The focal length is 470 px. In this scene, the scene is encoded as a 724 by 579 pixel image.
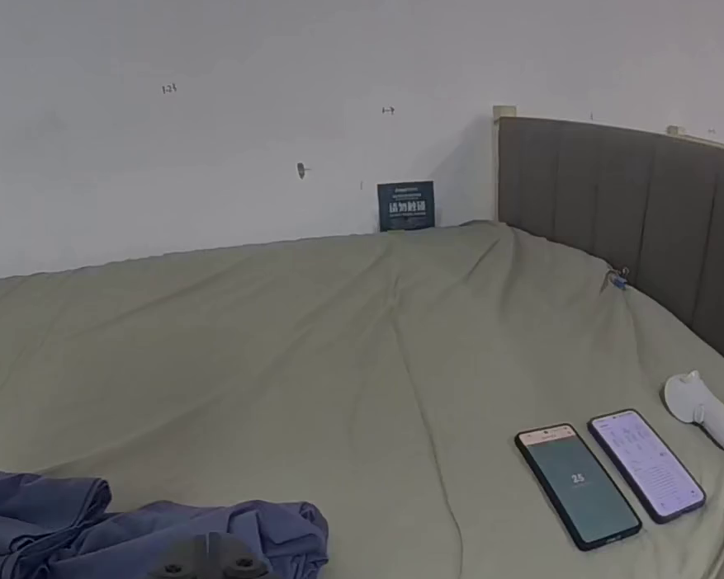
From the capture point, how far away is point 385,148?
1376mm

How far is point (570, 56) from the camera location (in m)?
1.400

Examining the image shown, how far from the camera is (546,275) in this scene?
3.008 ft

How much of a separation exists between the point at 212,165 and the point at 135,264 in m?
0.369

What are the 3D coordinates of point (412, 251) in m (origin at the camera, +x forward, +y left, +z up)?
(1.093, -0.118, 0.086)

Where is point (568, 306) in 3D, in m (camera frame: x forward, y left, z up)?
(0.794, -0.366, -0.021)

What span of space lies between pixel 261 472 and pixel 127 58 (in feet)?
3.966

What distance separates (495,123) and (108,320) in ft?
3.908

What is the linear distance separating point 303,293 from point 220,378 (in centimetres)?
31.7

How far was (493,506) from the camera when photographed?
42.0cm

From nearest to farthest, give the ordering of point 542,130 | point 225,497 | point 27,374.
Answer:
point 225,497
point 27,374
point 542,130

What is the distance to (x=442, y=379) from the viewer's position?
0.615m

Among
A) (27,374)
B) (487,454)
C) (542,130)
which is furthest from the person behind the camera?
(542,130)

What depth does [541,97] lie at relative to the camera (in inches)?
56.15

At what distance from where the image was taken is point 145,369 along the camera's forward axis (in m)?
0.621

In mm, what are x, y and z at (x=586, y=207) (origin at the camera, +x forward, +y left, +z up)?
(970, -498, 181)

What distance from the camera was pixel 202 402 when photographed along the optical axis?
0.550 metres

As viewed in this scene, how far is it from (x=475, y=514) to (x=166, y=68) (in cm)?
128.3

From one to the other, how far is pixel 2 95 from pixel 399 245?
1232mm

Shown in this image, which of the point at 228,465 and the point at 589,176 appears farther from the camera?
the point at 589,176

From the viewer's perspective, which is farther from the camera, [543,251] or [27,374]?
[543,251]

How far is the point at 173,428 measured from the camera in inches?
19.61

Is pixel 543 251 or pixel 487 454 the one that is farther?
pixel 543 251
